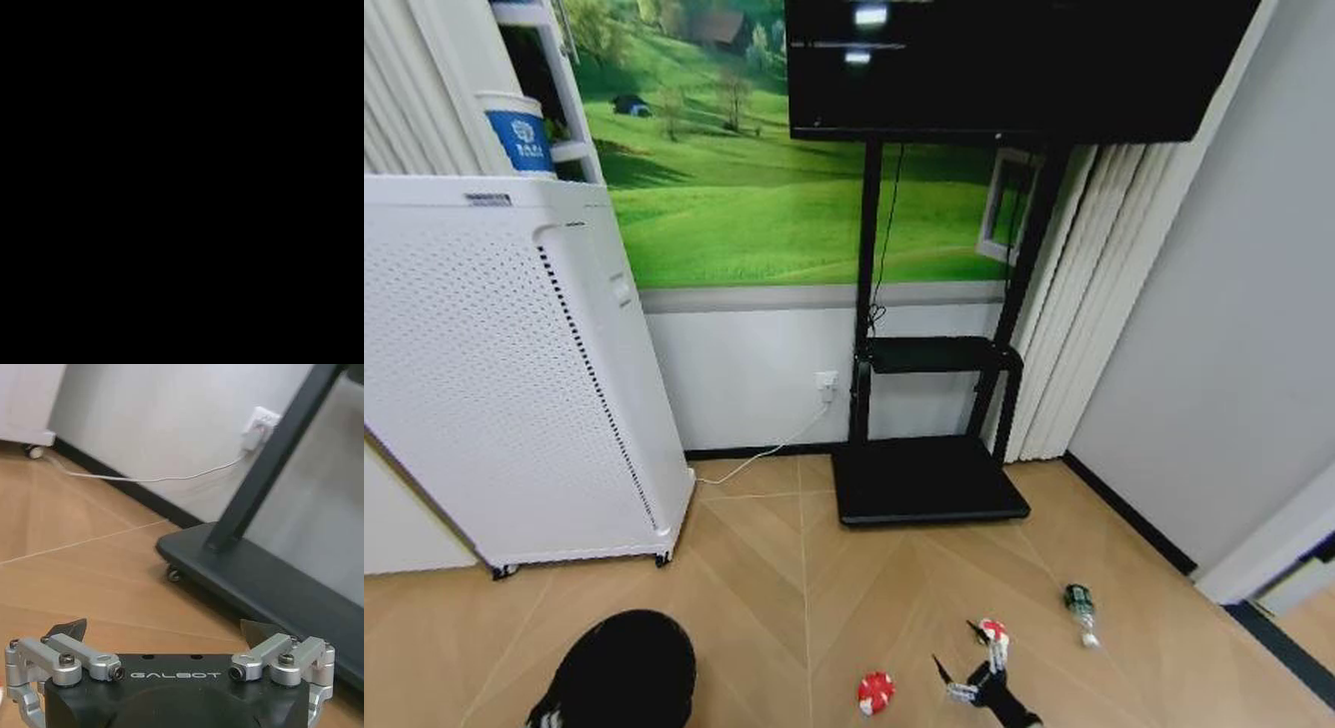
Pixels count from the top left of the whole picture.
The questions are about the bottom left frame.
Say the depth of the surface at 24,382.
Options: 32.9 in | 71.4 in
32.9 in

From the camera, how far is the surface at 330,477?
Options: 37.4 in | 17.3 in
37.4 in

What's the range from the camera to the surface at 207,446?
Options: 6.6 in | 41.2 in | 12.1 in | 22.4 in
41.2 in

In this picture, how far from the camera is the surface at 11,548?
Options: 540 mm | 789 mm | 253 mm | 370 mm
540 mm

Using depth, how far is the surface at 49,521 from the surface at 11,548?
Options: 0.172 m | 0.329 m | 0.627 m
0.172 m

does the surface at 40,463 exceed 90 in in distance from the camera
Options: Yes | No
No

